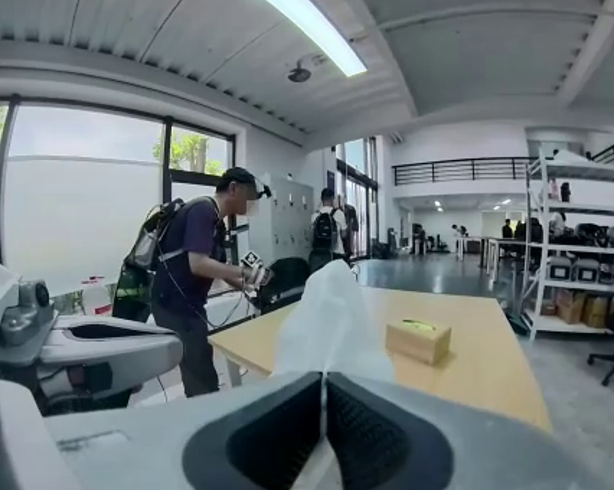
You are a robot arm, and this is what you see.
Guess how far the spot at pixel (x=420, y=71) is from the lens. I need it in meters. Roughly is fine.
Estimated at 1.76 m.
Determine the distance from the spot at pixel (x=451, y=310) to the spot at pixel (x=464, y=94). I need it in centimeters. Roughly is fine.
About 264 cm apart.
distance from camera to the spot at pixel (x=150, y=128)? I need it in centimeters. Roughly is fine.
The depth is 198 cm.
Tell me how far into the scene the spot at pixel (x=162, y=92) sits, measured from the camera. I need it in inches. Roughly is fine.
That's 69 in.
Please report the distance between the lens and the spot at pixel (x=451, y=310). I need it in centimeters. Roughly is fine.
About 83 cm.
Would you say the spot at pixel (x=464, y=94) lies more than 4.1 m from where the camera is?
no
